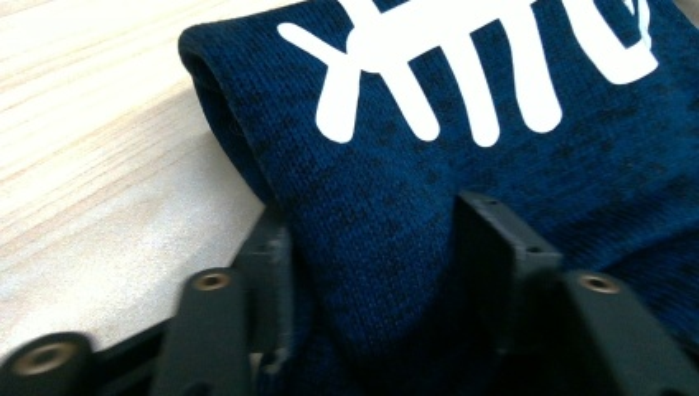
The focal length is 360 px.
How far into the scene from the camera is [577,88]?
0.378 ft

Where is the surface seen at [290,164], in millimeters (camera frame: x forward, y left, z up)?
(78, 13, 7)

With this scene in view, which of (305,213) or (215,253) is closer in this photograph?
(305,213)

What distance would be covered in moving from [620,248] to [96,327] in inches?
5.66

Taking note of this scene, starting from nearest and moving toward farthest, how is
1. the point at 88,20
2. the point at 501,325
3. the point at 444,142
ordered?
the point at 501,325 < the point at 444,142 < the point at 88,20

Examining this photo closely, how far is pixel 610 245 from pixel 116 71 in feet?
0.545

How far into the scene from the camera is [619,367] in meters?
0.047

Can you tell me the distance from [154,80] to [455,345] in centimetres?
12.7

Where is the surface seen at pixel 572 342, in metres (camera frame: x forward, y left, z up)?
(0.058, -0.036, -0.024)

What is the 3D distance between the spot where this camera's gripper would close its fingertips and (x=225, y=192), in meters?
0.050

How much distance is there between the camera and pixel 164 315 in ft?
0.317

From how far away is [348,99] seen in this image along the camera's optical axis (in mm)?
88

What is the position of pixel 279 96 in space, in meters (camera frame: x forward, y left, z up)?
(0.081, 0.016, 0.023)

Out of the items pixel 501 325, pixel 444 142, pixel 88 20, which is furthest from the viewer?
pixel 88 20

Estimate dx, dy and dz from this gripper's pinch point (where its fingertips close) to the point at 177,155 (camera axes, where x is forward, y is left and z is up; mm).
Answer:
(2, 65, 21)

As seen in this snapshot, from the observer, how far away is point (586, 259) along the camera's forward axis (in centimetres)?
9.8

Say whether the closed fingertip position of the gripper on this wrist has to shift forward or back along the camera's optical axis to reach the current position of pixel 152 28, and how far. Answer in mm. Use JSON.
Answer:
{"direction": "forward", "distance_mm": 20}

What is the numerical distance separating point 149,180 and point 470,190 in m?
0.096

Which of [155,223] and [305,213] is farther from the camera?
[155,223]

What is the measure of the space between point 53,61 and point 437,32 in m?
0.126

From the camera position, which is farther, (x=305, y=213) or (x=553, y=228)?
(x=553, y=228)

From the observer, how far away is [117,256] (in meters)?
0.100

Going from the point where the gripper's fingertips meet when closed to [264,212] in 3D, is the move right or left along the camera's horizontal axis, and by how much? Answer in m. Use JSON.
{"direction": "left", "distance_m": 0.030}

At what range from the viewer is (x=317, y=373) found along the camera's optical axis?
0.081 metres

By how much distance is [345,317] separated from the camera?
77 millimetres

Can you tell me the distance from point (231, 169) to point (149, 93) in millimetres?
40

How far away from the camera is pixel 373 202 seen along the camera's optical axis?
0.264ft
